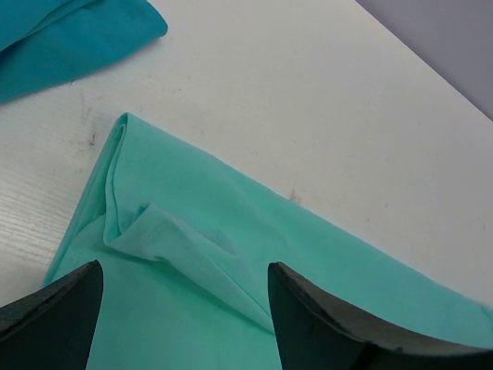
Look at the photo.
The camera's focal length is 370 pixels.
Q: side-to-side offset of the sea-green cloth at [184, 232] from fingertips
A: left by 0.6 cm
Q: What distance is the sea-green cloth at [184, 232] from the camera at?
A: around 26.2 cm
